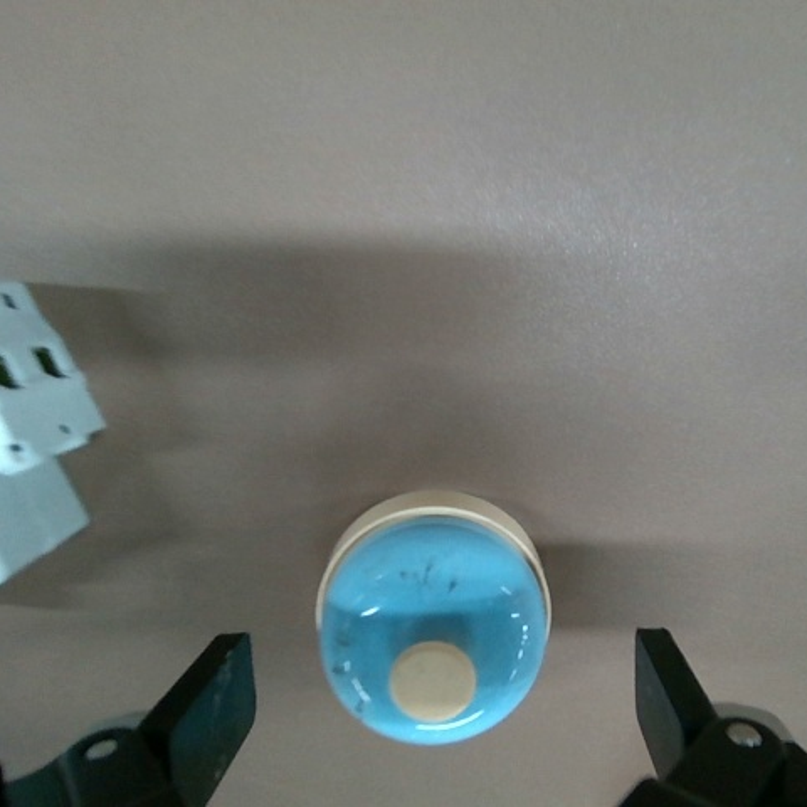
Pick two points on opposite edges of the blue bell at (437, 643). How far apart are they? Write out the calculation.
Real span ≈ 6.3 cm
Edges: (413, 493), (454, 742)
Span in pixels = √((454 - 413)² + (742 - 493)²) = 252 px
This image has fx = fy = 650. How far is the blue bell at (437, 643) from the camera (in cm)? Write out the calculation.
Distance from the camera = focal length · real span / span in pixels = 650 · 6.3 / 252 = 16.2 cm
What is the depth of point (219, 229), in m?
0.167
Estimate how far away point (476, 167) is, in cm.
16.8
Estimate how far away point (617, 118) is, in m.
0.168
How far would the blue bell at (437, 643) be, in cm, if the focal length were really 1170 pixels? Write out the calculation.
Distance from the camera = focal length · real span / span in pixels = 1170 · 6.3 / 252 = 29.2 cm
